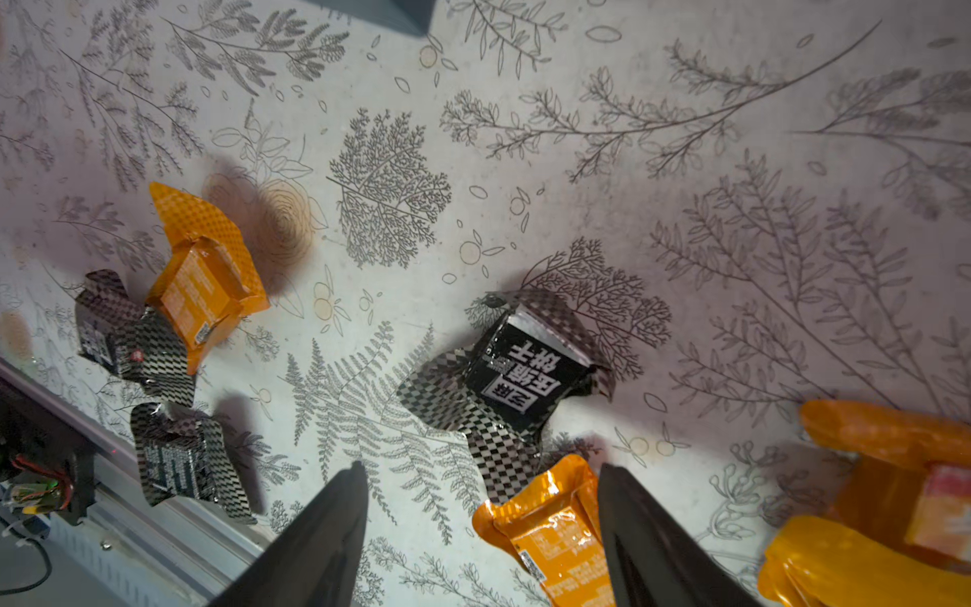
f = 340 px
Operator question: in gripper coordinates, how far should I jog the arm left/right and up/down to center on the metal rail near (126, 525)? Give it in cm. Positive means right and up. -26.6, -17.1
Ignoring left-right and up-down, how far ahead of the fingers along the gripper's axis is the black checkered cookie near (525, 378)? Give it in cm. 3.1
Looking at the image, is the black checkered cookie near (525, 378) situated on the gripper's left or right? right
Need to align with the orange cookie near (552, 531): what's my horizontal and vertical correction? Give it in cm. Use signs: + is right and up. +2.7, -4.2
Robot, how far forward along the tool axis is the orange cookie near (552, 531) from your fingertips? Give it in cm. 1.5
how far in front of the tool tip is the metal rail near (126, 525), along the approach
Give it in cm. 9.4
